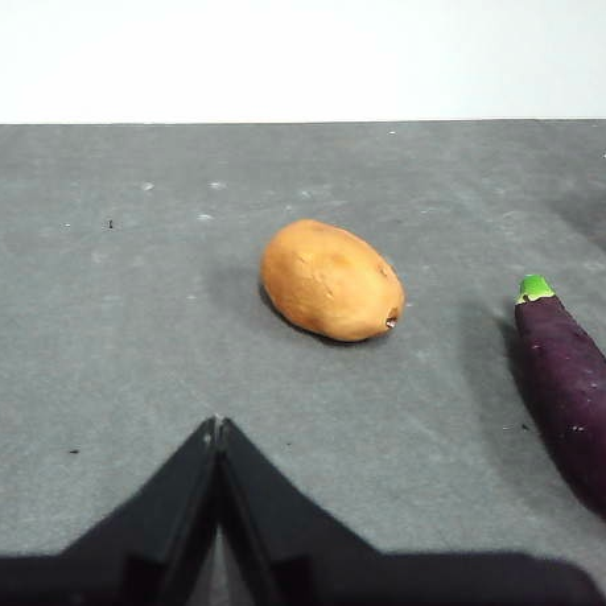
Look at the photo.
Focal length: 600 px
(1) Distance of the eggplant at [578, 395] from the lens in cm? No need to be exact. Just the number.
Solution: 27
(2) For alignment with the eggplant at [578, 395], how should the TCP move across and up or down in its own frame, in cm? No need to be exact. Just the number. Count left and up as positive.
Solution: [-16, -6]
